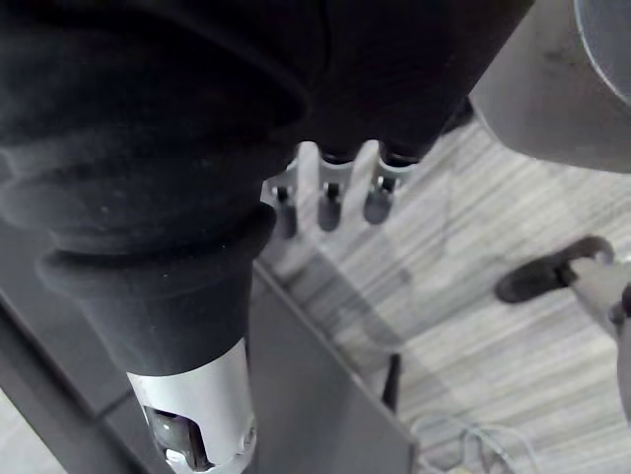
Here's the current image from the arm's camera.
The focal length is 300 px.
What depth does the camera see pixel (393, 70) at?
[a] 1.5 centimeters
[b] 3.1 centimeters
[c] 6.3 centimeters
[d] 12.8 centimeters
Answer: [c] 6.3 centimeters
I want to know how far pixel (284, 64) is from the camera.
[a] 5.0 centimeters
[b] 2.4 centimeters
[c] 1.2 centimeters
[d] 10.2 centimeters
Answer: [a] 5.0 centimeters
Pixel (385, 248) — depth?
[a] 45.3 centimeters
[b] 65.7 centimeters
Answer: [b] 65.7 centimeters
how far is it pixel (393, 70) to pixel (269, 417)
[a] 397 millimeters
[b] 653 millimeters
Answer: [a] 397 millimeters
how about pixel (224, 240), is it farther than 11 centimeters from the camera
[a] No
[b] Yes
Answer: [a] No
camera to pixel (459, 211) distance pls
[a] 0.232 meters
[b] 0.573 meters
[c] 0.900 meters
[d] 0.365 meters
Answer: [b] 0.573 meters
